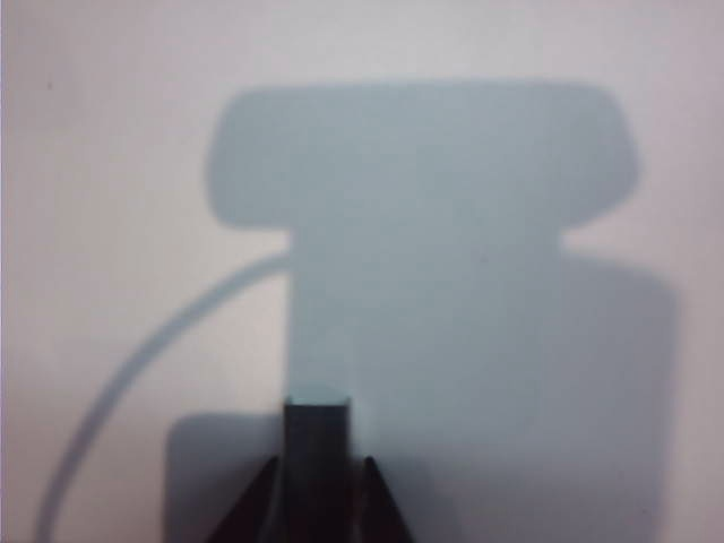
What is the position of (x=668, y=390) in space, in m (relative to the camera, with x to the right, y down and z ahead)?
(0.056, 0.023, 0.097)

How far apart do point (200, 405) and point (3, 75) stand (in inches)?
3.02

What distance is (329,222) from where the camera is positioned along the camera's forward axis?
0.327ft

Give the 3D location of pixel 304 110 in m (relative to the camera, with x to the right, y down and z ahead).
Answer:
(-0.012, -0.031, 0.099)

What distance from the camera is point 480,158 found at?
3.83 inches

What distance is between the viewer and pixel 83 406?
0.344 feet

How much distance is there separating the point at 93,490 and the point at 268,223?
2.59 inches

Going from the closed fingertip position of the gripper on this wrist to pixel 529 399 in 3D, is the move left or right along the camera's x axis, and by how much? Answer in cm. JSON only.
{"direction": "right", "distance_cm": 4.0}

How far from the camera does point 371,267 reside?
0.327 feet

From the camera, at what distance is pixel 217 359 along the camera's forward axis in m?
0.103

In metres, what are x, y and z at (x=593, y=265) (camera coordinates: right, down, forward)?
(0.042, -0.001, 0.097)

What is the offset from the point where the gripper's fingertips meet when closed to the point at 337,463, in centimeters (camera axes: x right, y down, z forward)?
(0.3, -0.1, 0.2)

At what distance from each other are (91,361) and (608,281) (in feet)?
0.336

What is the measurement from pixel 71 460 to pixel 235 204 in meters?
0.063

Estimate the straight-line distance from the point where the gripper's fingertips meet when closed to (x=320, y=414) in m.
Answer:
0.010

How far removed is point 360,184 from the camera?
0.325 ft

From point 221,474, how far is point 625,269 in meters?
0.088

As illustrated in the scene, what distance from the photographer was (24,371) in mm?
105

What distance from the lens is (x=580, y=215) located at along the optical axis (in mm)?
97

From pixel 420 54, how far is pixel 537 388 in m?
0.067

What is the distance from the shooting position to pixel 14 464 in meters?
0.106
